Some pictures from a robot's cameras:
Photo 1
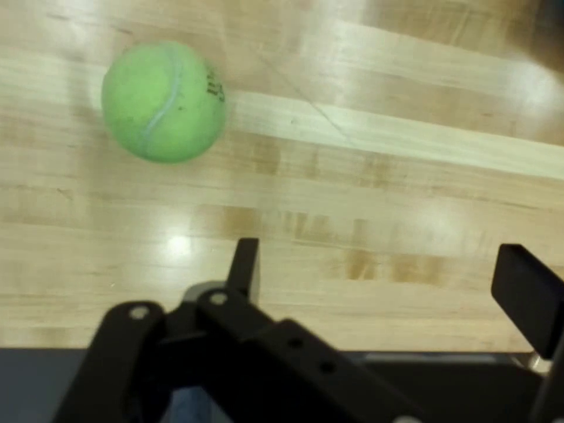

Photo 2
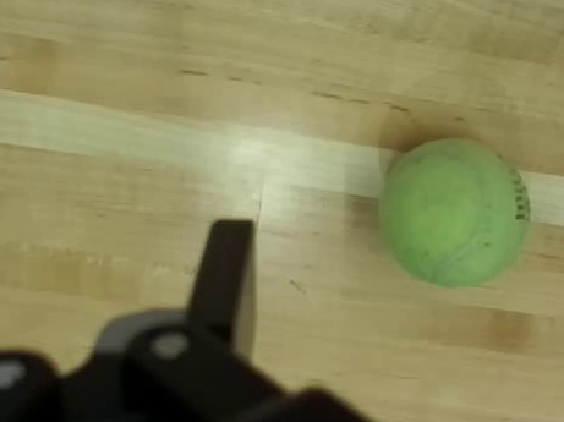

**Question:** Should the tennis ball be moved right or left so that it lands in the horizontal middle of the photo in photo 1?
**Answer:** right

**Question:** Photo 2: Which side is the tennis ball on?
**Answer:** right

